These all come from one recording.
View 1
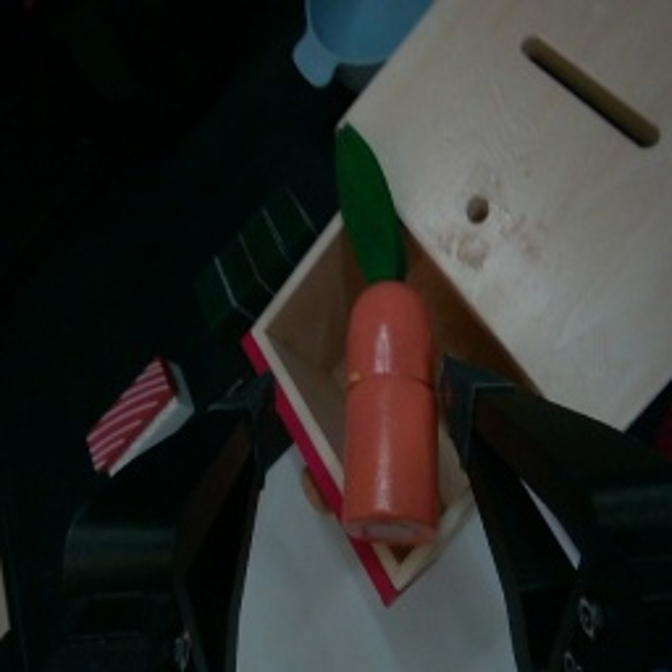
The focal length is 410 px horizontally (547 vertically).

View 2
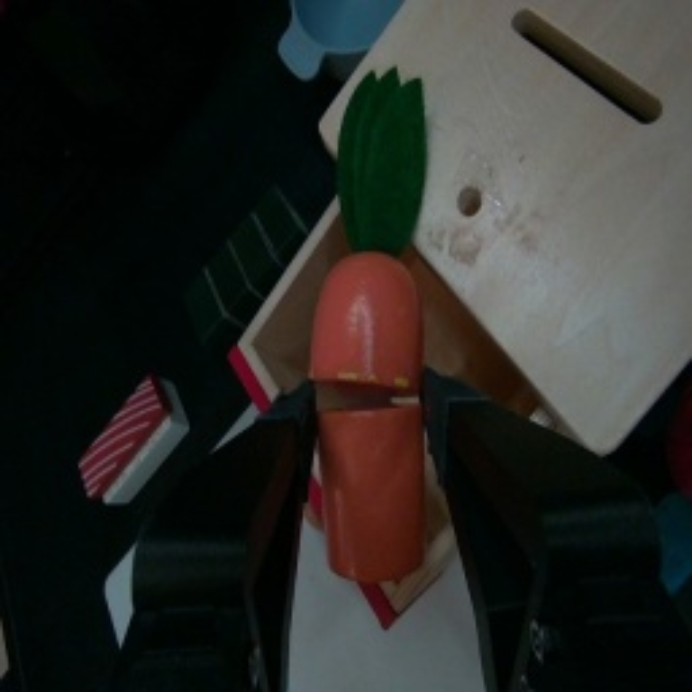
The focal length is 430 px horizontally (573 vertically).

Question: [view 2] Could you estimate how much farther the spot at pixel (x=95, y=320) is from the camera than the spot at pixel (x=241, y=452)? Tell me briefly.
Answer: Approximately 28.4 centimeters.

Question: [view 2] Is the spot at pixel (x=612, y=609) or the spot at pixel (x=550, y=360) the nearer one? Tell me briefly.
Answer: the spot at pixel (x=612, y=609)

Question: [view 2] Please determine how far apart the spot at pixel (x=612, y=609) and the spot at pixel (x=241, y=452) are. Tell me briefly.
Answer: Approximately 7.4 centimeters.

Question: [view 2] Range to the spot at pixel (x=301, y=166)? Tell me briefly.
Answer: Approximately 32.8 centimeters.

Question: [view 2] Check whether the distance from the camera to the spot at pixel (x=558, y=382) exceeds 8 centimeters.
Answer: yes

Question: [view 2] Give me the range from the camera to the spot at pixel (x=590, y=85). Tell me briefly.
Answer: I'd say 15.3 centimeters.

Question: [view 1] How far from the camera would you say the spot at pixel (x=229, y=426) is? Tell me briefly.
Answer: I'd estimate 10.3 centimeters.

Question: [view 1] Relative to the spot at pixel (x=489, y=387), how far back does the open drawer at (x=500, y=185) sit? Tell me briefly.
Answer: 4.3 centimeters farther.

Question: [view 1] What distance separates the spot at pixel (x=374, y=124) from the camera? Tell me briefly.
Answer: The depth is 18.7 centimeters.

